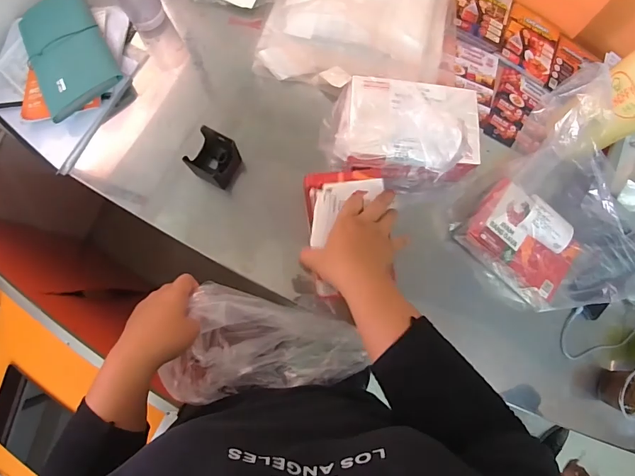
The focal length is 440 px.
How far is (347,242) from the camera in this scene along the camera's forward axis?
527 millimetres

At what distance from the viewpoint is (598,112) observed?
0.36 m

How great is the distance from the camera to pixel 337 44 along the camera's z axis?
0.67 m

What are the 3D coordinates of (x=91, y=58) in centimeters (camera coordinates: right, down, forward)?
(-37.8, -29.7, 61.2)

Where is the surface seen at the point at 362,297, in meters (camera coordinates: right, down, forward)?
(0.051, 0.066, 0.483)

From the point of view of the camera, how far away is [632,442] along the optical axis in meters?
0.61

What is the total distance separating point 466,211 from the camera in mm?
642

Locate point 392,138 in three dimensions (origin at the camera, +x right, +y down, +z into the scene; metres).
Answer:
(0.095, -0.124, 0.533)

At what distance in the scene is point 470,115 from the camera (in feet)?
1.81

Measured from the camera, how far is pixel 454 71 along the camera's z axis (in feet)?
2.20

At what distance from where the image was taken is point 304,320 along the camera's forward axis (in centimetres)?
56.4

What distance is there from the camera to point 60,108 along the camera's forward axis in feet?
1.97
